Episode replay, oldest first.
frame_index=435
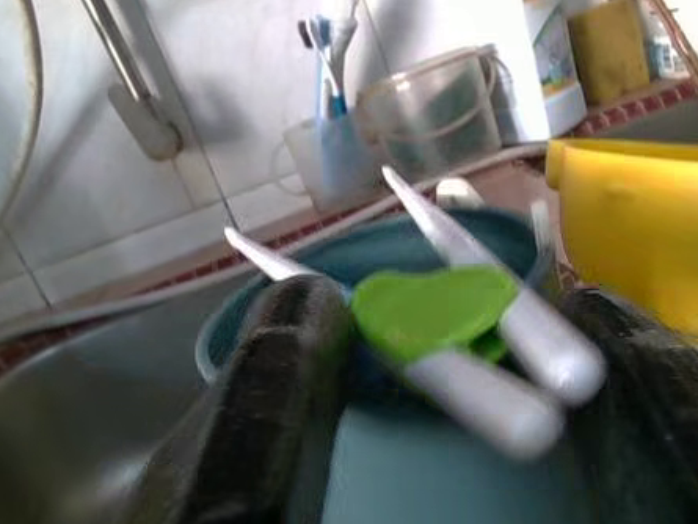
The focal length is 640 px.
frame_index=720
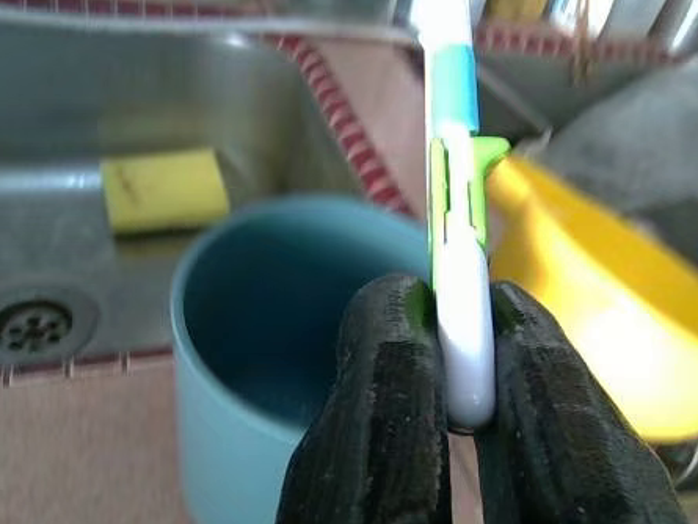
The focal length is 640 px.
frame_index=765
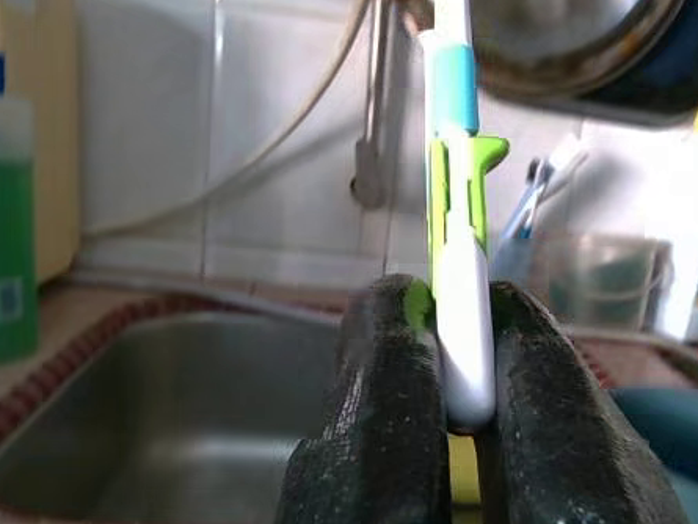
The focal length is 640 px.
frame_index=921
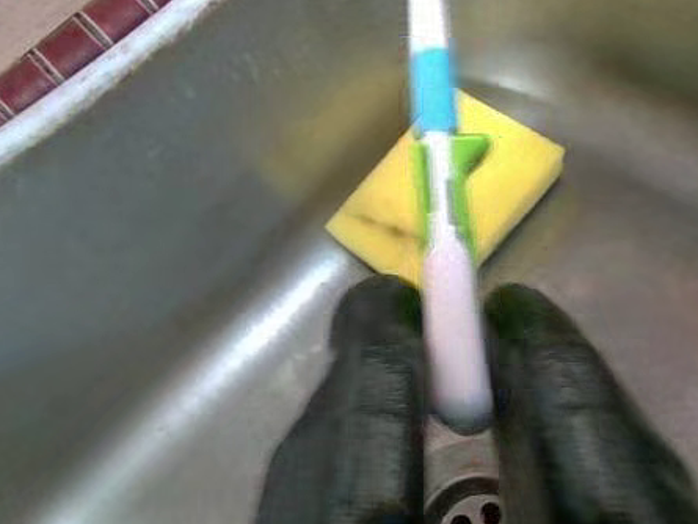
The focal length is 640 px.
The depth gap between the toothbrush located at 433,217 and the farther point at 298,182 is 6.7 in.
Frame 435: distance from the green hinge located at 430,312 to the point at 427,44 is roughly 21.6 in
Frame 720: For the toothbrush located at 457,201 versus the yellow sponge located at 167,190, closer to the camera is the toothbrush.
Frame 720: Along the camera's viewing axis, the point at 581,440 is 2.4 in out.
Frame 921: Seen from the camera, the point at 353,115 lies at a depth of 10.4 in.
